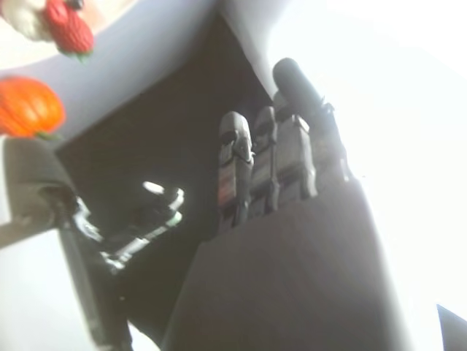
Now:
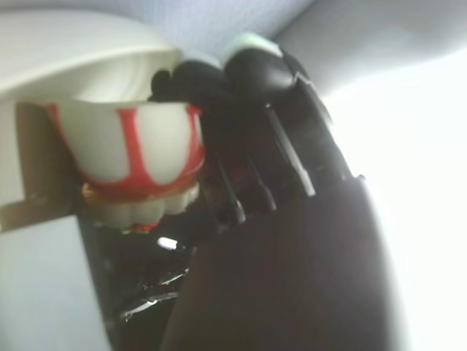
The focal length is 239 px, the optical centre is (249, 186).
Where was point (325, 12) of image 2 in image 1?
out of view
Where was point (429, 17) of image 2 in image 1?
out of view
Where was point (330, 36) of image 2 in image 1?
out of view
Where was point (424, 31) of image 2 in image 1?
out of view
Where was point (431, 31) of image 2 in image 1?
out of view
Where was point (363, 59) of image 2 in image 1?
out of view
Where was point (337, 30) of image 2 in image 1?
out of view
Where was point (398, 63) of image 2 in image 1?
out of view
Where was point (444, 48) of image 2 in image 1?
out of view
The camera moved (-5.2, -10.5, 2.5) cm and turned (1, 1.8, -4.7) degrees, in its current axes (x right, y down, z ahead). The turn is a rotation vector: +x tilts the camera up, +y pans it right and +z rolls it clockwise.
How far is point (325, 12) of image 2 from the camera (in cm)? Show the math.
Same point in image 1: out of view, so can't triangulate
Estimated depth ≈ 27.9 cm
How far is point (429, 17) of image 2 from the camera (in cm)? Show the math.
Same point in image 1: out of view, so can't triangulate
Estimated depth ≈ 20.4 cm
